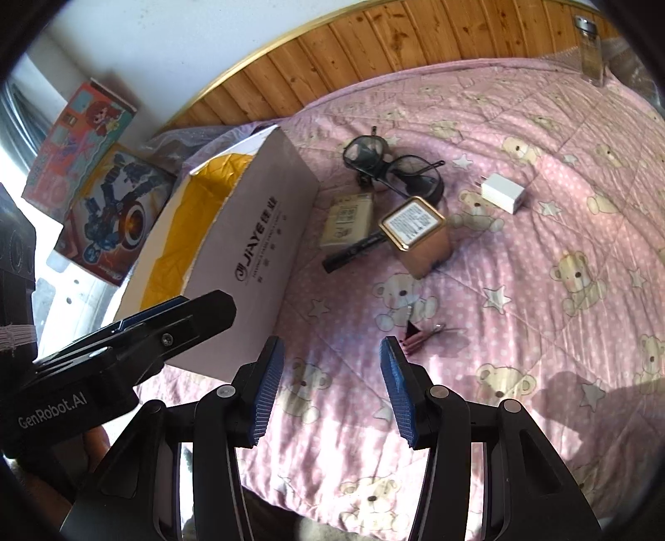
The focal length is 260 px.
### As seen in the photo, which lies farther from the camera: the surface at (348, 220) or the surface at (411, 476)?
the surface at (348, 220)

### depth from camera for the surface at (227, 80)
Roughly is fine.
54 cm

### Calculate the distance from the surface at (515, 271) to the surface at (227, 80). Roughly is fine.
81 cm

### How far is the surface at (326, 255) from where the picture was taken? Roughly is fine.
29 cm

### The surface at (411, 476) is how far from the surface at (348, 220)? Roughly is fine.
26 cm

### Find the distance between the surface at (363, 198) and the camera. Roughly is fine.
28 cm

